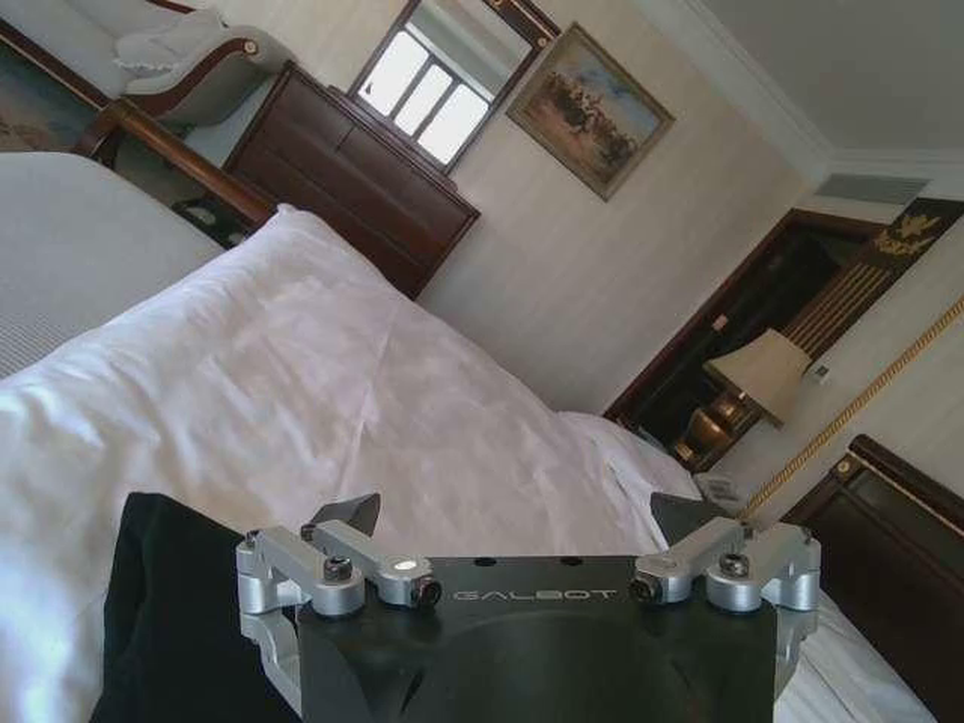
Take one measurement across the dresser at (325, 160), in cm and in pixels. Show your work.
Physical size ≈ 110.4 cm
Endpoints: (258, 114), (451, 247)
Size in the image = √((451 − 258)² + (247 − 114)²) = 234 px
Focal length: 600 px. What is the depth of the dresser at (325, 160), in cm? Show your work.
Depth = focal length × physical size ÷ size in the image = 600 × 110.4 ÷ 234 = 283.1 cm
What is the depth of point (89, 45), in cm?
245.7
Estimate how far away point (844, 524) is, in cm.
211.8
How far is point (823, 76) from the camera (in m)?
2.94
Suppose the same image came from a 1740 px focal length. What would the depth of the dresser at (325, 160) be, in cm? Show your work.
Depth = focal length × physical size ÷ size in the image = 1740 × 110.4 ÷ 234 = 820.9 cm
